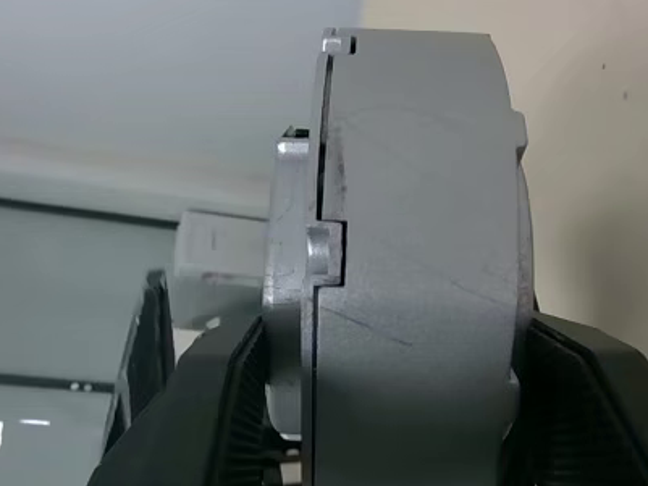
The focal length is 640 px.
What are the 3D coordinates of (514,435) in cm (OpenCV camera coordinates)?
(3.0, 3.1, 10.0)

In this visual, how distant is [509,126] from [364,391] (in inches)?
1.78

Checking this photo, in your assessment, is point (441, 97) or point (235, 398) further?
point (441, 97)

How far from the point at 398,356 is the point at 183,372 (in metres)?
0.028

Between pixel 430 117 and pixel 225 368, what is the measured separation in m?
0.048

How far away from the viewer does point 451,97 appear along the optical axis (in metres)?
0.100

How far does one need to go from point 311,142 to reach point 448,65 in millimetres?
29

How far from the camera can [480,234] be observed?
0.279 feet

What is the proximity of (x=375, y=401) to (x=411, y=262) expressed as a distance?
19mm

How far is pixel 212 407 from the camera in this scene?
0.227 ft

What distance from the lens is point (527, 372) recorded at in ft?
0.290

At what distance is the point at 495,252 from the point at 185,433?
45mm

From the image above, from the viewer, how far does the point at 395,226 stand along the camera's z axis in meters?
0.086

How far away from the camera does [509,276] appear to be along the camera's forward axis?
83 mm

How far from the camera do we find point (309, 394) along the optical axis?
0.085 metres

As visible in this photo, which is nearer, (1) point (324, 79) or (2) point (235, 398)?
(2) point (235, 398)

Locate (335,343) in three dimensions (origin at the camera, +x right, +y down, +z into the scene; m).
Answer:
(0.001, 0.013, 0.083)

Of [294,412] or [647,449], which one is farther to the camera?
[294,412]

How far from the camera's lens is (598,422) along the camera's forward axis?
70 millimetres

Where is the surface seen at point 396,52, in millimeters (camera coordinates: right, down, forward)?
(12, -32, 108)

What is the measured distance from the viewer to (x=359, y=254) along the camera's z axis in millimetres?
85
